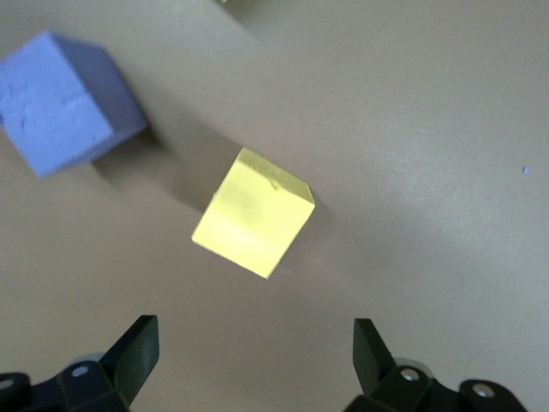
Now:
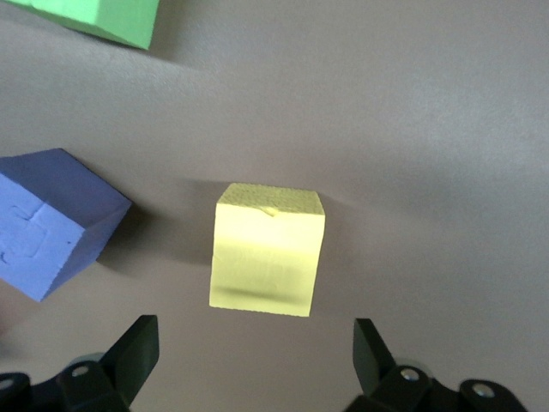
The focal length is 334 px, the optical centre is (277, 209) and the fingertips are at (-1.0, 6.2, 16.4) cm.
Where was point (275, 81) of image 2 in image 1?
[316, 81]
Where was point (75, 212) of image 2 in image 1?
[108, 114]
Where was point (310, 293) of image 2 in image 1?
[276, 260]
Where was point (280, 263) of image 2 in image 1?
[264, 228]
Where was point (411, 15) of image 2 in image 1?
[437, 81]
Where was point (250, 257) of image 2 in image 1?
[243, 213]
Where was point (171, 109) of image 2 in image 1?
[220, 62]
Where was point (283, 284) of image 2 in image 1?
[259, 245]
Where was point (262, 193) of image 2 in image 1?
[268, 167]
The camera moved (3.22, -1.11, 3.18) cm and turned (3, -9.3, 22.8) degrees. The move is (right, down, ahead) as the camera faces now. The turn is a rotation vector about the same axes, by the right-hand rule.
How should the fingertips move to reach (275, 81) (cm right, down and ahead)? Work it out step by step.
Same point in image 1: (316, 81)
Lens distortion: small
Corrected for the turn = (316, 81) rotated by (-3, 9.3, -22.8) degrees = (320, 82)
Parallax in x = 320 - 275 = 45 px
Pixels from centre = 320 - 277 = 43 px
Depth = (focal length * move right - pixels from centre * move ahead) / parallax = (334 * 3.22 - 43 * 3.18) / 45 = (1075.48 - 136.74) / 45 = 938.74 / 45 = 20.9 cm
Right of the camera = (x - centre x) * depth / focal length = (275 - 277) * 20.9 / 334 = -0.1 cm
Down from the camera = (y - centre y) * depth / focal length = (81 - 209) * 20.9 / 334 = -8.0 cm
Offset = (right, down, depth) - fingertips = (-0.1, -8.0, 20.9) - (-1.0, 6.2, 16.4) = (0.9, -14.2, 4.5) cm
Between the fingers? no
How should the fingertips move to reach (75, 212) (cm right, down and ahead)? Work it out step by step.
Same point in image 1: (108, 114)
Lens distortion: small
Corrected for the turn = (108, 114) rotated by (-3, 9.3, -22.8) degrees = (153, 195)
Parallax in x = 153 - 75 = 78 px
Pixels from centre = 153 - 277 = -124 px
Depth = (focal length * move right - pixels from centre * move ahead) / parallax = (334 * 3.22 - (-124) * 3.18) / 78 = (1075.48 - (-394.32)) / 78 = 1469.8 / 78 = 18.8 cm
Right of the camera = (x - centre x) * depth / focal length = (75 - 277) * 18.8 / 334 = -11.4 cm
Down from the camera = (y - centre y) * depth / focal length = (212 - 209) * 18.8 / 334 = 0.2 cm
Offset = (right, down, depth) - fingertips = (-11.4, 0.2, 18.8) - (-1.0, 6.2, 16.4) = (-10.4, -6.0, 2.4) cm
Between the fingers? no
